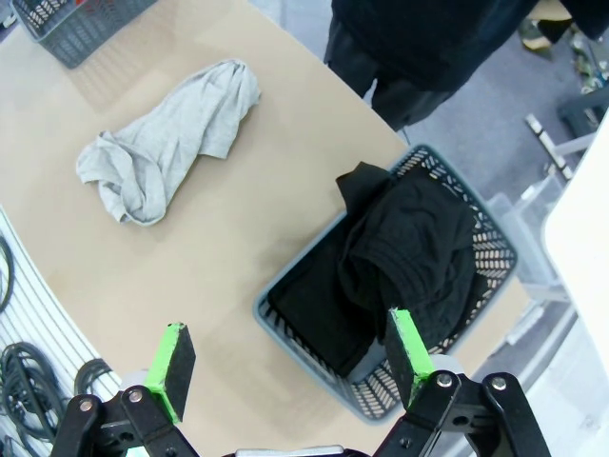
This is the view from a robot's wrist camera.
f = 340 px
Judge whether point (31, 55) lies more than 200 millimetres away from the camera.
Yes.
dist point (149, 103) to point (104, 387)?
About 564 millimetres.
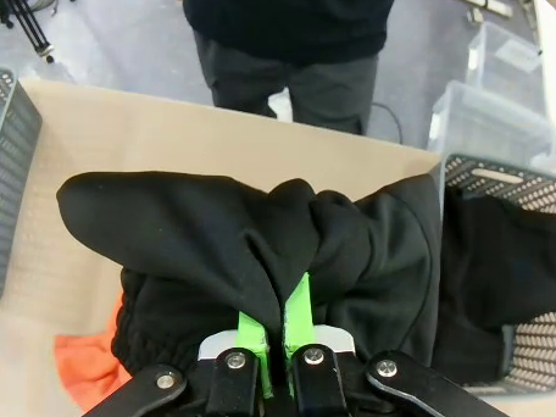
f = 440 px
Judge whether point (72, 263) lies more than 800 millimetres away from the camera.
No.
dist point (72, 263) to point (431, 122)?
About 1472 millimetres.
